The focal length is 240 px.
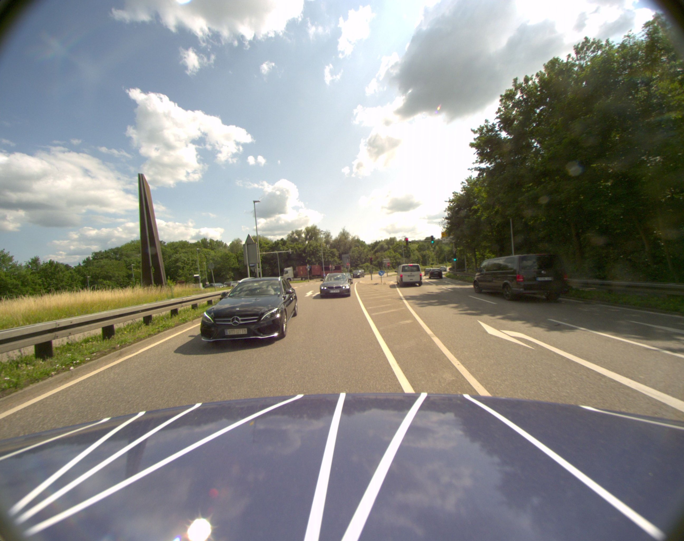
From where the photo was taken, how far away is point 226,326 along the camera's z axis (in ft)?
16.6

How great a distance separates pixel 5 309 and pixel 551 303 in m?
23.3

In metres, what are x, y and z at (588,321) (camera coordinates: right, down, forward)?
(6.94, 1.37, 6.79)

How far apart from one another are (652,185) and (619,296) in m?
4.40

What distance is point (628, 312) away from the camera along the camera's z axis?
7.85 m

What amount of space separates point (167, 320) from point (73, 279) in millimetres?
86710

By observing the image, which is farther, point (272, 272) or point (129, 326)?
point (272, 272)

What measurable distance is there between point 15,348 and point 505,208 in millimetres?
22015

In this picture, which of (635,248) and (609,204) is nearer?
(609,204)

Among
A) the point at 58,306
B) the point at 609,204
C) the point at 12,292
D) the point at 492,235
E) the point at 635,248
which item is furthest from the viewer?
the point at 12,292

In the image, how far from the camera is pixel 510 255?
77.3ft

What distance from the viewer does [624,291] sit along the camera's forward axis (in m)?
8.43

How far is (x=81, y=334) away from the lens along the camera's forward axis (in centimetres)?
463

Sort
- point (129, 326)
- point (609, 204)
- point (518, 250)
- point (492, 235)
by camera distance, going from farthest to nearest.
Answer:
point (492, 235), point (518, 250), point (609, 204), point (129, 326)

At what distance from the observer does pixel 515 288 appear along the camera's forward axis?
9875 millimetres

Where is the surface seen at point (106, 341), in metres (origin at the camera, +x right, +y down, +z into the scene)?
(-5.35, 1.54, 5.42)

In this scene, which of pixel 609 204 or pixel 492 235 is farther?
pixel 492 235

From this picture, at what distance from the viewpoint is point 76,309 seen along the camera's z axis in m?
11.4

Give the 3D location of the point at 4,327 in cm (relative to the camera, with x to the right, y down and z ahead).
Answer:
(-1258, 201, 892)

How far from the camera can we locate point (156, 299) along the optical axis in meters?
16.8

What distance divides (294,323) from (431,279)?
27.2 m

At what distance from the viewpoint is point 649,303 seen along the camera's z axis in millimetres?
7792

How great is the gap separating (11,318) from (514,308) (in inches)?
792
